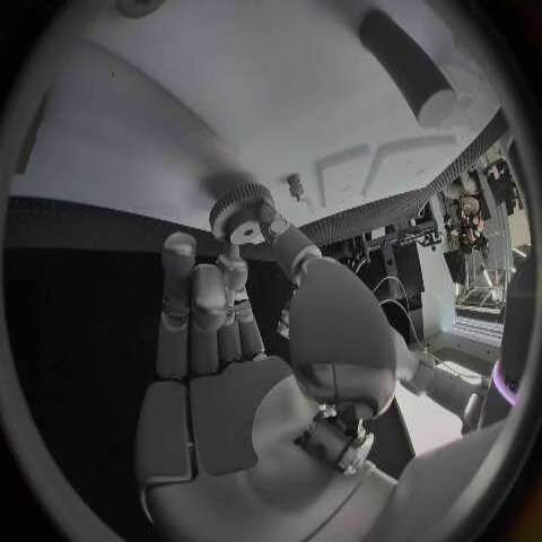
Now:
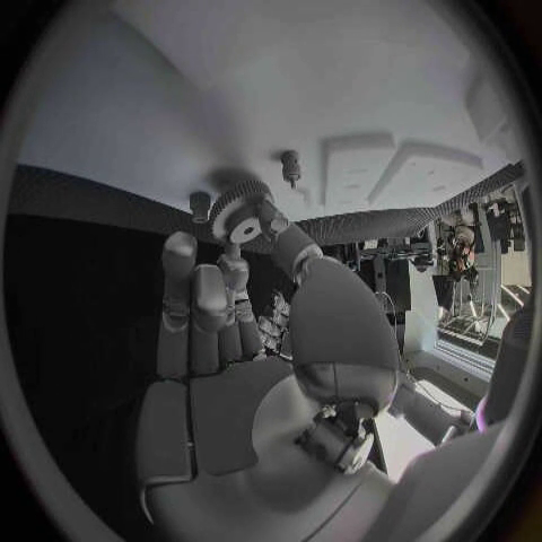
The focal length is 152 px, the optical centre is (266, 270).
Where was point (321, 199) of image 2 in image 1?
[321, 203]
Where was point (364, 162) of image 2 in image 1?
[349, 169]
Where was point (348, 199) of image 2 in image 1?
[344, 199]
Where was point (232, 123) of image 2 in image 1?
[251, 163]
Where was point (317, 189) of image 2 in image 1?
[317, 196]
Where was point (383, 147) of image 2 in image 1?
[362, 155]
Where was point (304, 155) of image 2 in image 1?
[304, 175]
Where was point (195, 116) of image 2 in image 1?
[225, 162]
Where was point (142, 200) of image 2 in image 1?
[174, 226]
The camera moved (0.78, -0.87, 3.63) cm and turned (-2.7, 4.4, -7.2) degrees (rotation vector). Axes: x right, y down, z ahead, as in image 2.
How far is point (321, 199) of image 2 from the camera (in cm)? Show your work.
In image 1: (321, 203)
Lens distortion: too large to triangulate
Depth ≈ 17.8 cm
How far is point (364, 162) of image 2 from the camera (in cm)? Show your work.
In image 1: (349, 169)
Lens distortion: too large to triangulate
Depth ≈ 9.1 cm
